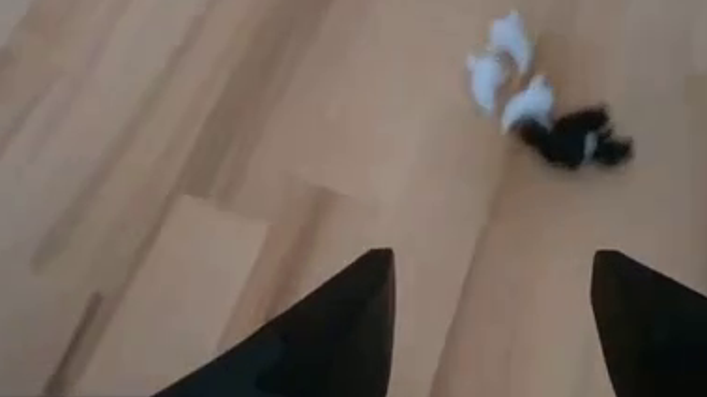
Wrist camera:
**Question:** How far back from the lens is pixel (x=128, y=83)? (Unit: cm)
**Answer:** 29.1

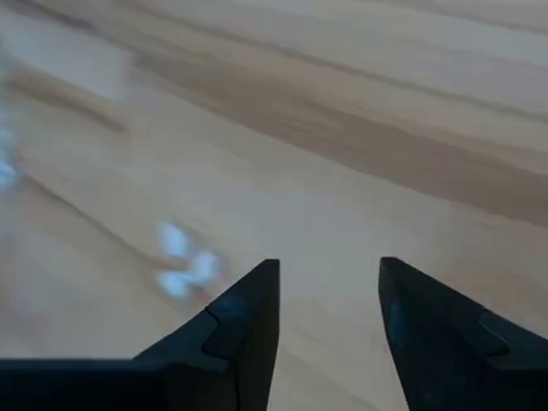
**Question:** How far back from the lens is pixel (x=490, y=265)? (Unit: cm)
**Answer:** 18.1

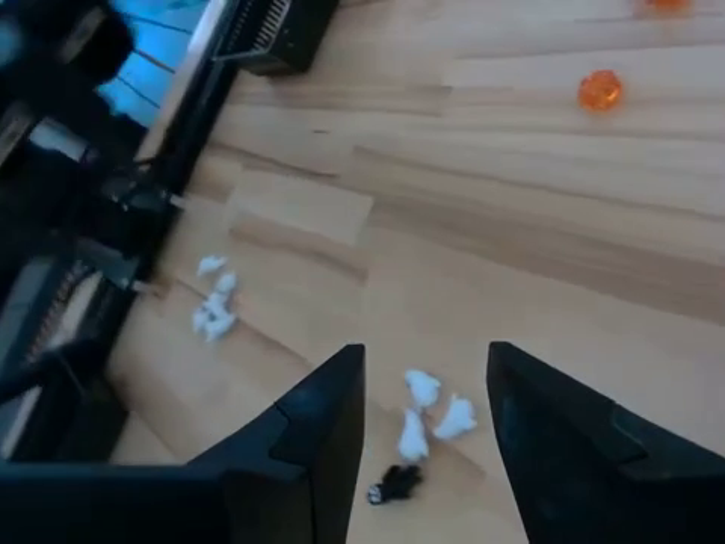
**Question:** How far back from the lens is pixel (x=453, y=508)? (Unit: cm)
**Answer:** 26.1

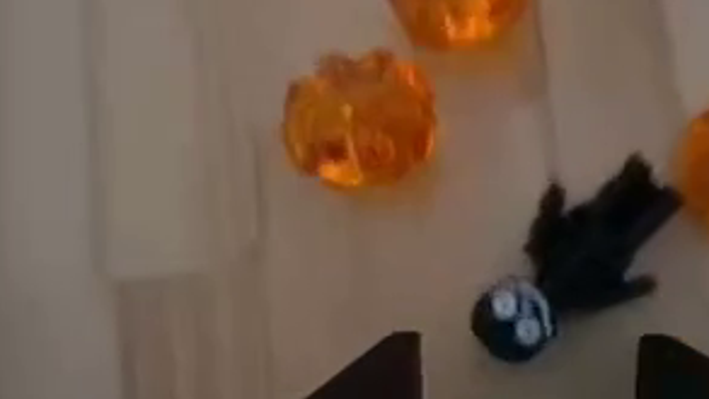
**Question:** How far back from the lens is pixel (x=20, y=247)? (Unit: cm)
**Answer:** 13.6

